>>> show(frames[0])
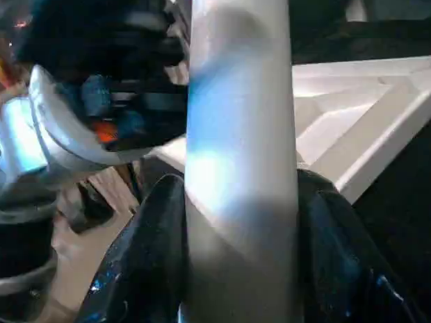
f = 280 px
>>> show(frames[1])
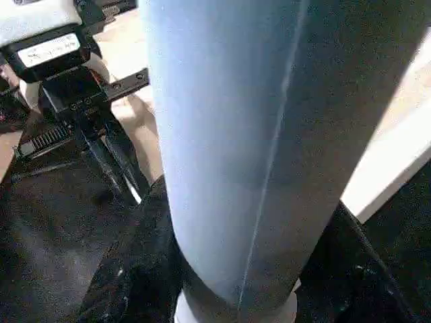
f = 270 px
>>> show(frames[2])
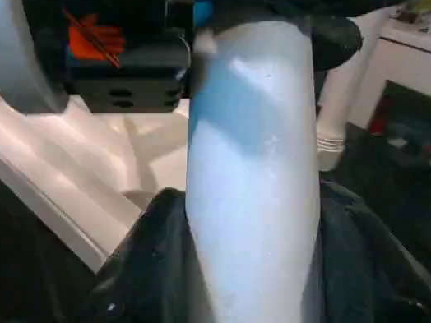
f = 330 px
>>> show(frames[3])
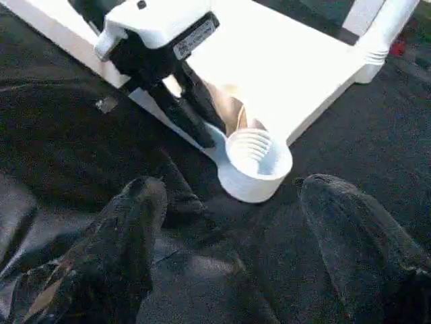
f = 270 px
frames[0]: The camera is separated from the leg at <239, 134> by 8.4 cm.
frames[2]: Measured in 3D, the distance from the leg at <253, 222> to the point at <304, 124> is 3.1 cm.
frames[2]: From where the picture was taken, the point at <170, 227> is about 7.7 cm away.
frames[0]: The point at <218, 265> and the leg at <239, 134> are 3.9 cm apart.
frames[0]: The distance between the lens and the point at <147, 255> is 6.1 cm.
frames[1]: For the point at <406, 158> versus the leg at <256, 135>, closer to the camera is the leg at <256, 135>.
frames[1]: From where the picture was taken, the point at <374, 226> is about 16.7 cm away.
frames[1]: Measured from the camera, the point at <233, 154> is 4.6 cm away.
